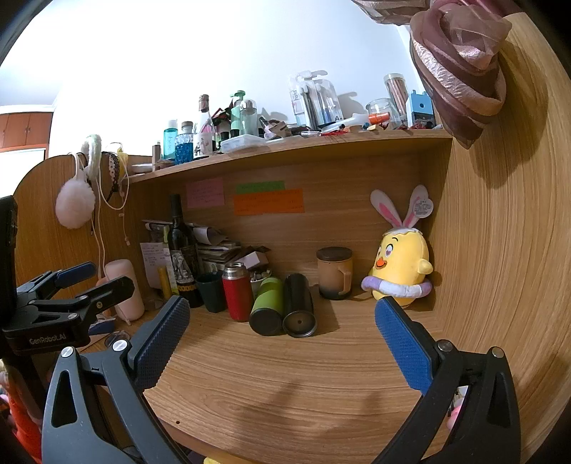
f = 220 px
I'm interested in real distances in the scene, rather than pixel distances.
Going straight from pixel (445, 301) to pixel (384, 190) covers 0.313 m.
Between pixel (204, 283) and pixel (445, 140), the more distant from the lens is pixel (204, 283).
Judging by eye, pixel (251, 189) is 0.623 m from the camera.
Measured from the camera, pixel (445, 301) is 0.327 m away.
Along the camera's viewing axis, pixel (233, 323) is 0.464 m out.
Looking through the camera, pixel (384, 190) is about 0.514 m away.
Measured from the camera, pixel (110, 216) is 0.465 m away.
